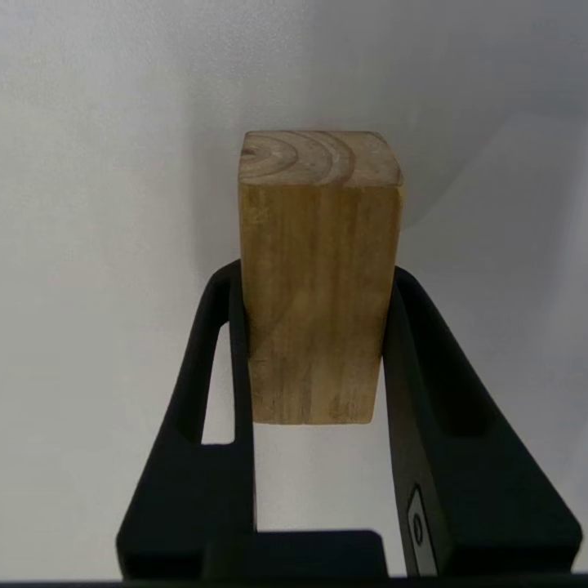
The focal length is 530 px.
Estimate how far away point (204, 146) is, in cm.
12.7
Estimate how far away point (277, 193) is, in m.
0.094
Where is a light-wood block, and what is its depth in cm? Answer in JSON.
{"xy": [318, 278], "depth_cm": 10.3}
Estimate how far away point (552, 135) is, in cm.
11.6
